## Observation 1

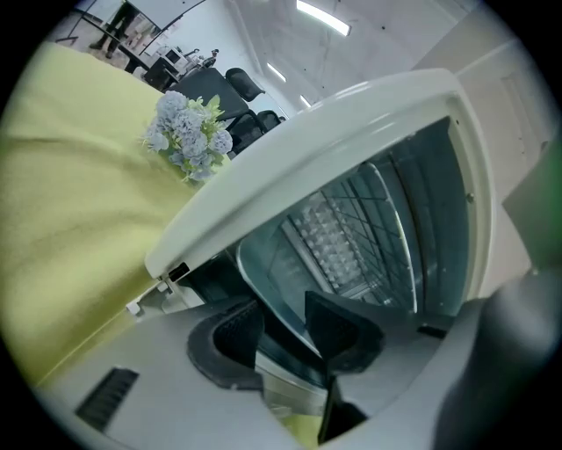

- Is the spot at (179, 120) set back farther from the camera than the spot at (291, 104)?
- No
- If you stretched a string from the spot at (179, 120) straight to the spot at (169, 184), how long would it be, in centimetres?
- My estimate is 9.2 cm.
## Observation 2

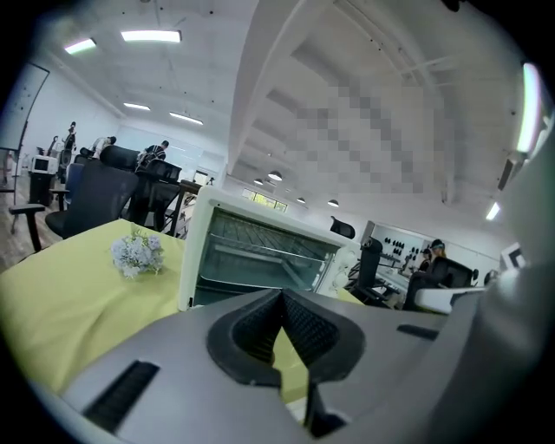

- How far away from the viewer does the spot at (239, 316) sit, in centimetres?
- It's roughly 6.3 cm from the lens.
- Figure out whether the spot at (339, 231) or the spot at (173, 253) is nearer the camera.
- That would be the spot at (173, 253).
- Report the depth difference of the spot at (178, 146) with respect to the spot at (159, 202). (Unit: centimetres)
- 247.8 cm farther.
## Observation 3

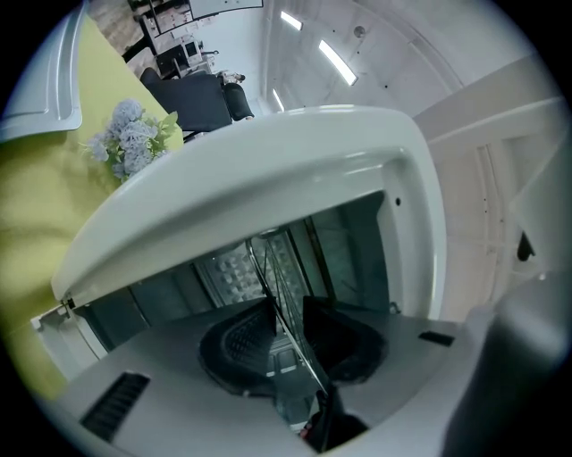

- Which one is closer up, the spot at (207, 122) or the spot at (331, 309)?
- The spot at (331, 309), I think.
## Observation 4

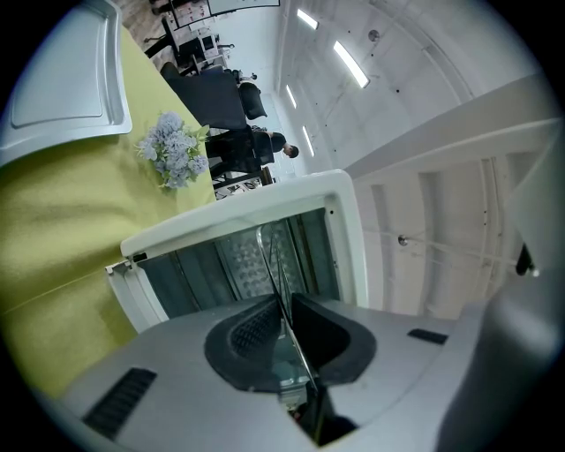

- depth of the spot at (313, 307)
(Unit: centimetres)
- It's 7.9 cm away.
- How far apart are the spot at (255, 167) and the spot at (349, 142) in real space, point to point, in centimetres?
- Looks like 337.0 cm.
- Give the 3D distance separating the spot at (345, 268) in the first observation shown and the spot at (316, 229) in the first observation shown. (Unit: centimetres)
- Approximately 13.9 cm.
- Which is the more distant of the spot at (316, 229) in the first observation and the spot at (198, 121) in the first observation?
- The spot at (316, 229) in the first observation is farther.
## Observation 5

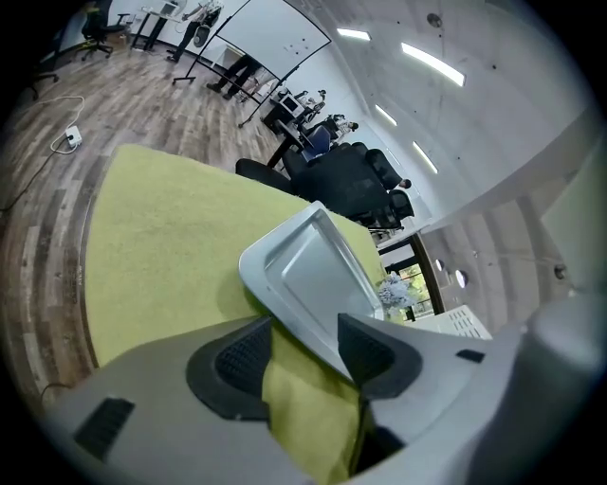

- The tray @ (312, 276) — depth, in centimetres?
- I'd say 18.8 cm.
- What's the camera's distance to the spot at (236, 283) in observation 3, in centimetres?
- Estimated at 28.4 cm.
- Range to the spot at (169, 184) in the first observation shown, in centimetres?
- Around 15.0 cm.
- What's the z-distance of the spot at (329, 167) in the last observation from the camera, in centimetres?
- Roughly 96.8 cm from the viewpoint.
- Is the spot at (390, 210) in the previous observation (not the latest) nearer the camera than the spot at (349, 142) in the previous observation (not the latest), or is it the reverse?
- The spot at (390, 210) in the previous observation (not the latest) is closer.
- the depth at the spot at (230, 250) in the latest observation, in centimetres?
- I'd say 11.4 cm.
